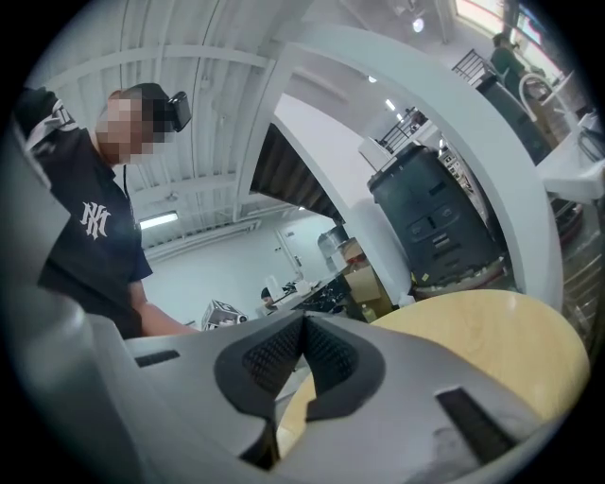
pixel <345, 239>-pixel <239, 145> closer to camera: Pixel <239, 145>
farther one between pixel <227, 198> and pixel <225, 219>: Pixel <225, 219>
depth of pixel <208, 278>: 263cm
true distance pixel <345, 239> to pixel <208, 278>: 280cm
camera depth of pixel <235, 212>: 252cm
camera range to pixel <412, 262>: 86cm
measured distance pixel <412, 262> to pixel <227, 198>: 287cm
